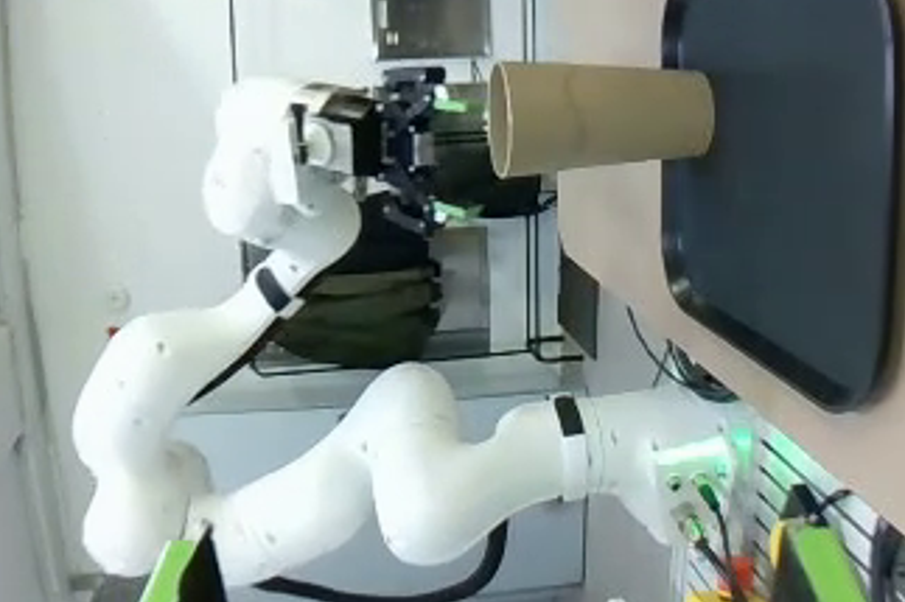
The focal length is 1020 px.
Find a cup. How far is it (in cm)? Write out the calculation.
Location: (558, 116)
Edge pixels: (600, 65), (600, 163)
Size in pixels = 163 − 65 = 98 px
Physical size ≈ 6.9 cm
Distance = focal length × physical size ÷ size in pixels = 1020 × 6.9 ÷ 98 = 71.8 cm
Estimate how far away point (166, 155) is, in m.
4.353
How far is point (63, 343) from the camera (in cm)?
447.5
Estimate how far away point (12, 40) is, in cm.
424.2
